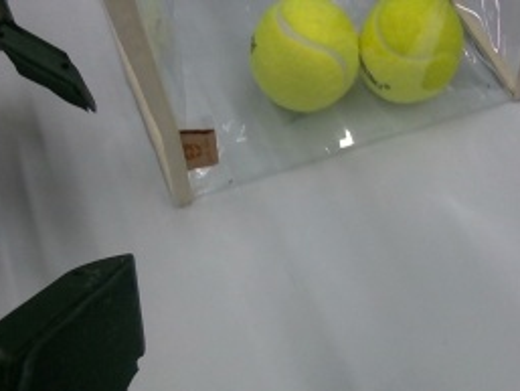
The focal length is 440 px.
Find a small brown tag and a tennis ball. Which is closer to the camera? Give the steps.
Small brown tag: pixel (197, 138), depth ≈ 21.9 cm
Tennis ball: pixel (304, 57), depth ≈ 24.5 cm
Depths: 21.9 < 24.5
Closer to the camera: small brown tag
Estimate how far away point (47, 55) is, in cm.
18.4
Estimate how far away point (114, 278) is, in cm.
7.6
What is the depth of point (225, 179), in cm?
27.2
